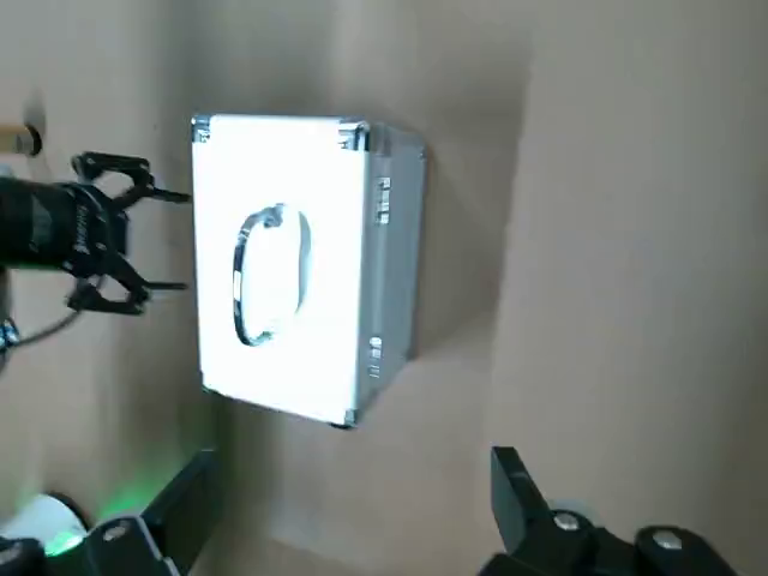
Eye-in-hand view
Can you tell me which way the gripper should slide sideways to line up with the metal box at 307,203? Left.
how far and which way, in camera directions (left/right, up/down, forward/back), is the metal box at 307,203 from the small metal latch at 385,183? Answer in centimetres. Left by 5.9 cm, down by 2.0 cm and back by 2.1 cm.
